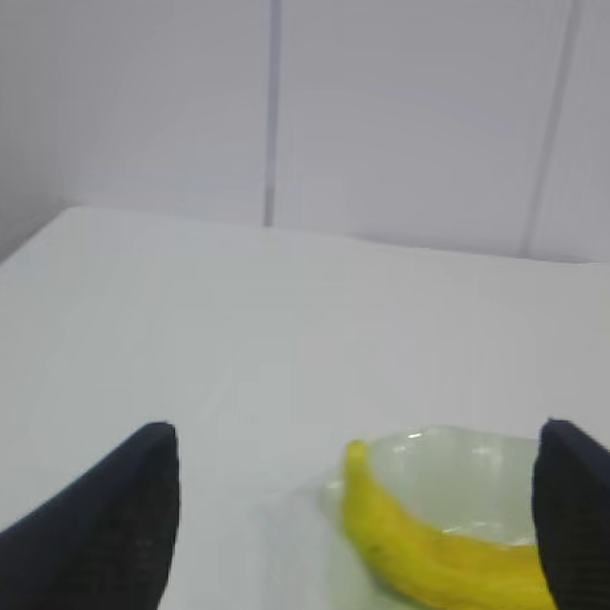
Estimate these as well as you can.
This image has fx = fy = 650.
What is the depth value of the banana?
A. 72.6 cm
B. 35.1 cm
=> B
vertical gripper-frame offset to the banana?
A. down by 19.2 cm
B. up by 19.2 cm
=> A
To grab the banana, do I steer left or right?
A. right
B. left
=> A
